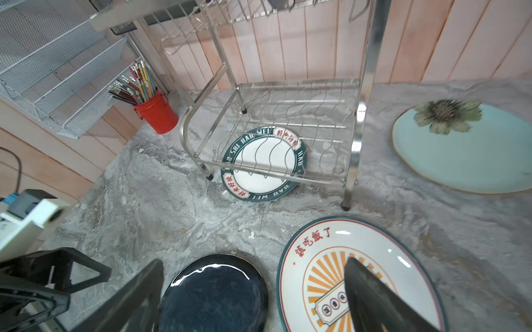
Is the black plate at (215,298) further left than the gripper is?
yes
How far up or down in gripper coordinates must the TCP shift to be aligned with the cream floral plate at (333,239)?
Move the gripper 15.3 cm down.
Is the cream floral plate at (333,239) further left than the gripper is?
no
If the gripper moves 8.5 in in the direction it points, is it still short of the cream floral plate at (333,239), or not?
no
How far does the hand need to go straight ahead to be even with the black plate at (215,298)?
11.6 cm from the fingertips.
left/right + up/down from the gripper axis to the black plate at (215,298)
Shift 5.9 cm left and 23.3 cm down.
